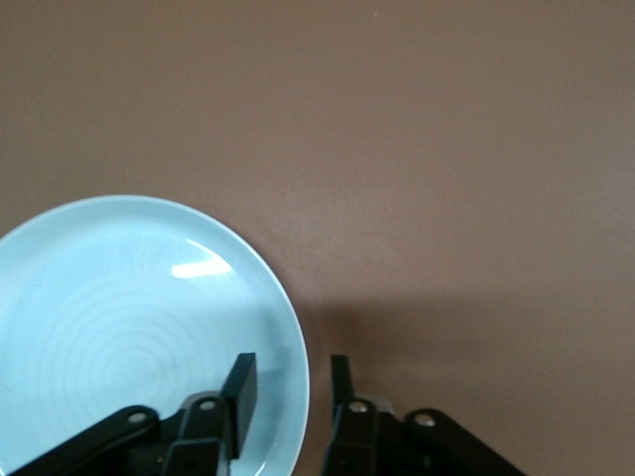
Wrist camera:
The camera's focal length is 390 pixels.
Q: distance camera the spot at (134, 51)
(Unit: centimeters) Format: JSON
A: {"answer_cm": 21.5}
Q: What depth does the camera see the spot at (556, 45) at in centimeters? Format: JSON
A: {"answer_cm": 21.1}
Q: Locate the plate with one point. Format: JSON
A: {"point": [129, 327]}
